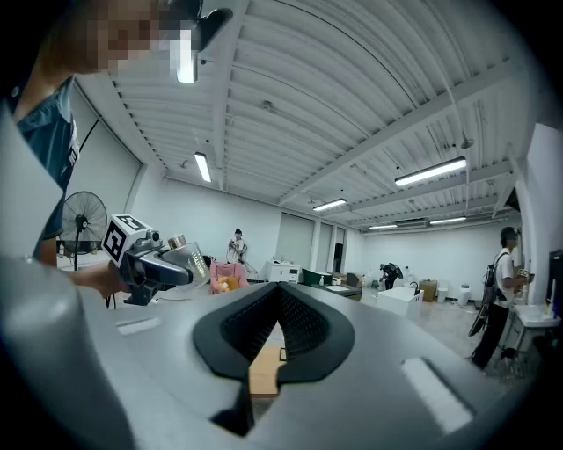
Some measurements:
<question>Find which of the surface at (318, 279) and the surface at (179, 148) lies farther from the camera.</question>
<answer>the surface at (318, 279)</answer>
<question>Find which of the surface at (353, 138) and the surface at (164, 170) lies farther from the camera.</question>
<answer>the surface at (164, 170)</answer>
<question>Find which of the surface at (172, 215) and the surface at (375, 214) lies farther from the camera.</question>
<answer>the surface at (375, 214)</answer>
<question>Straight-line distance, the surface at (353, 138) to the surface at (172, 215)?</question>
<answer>15.8ft</answer>
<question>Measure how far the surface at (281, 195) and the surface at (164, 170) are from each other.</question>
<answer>12.7ft</answer>
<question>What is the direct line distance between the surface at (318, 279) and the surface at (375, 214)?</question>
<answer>10.3ft</answer>
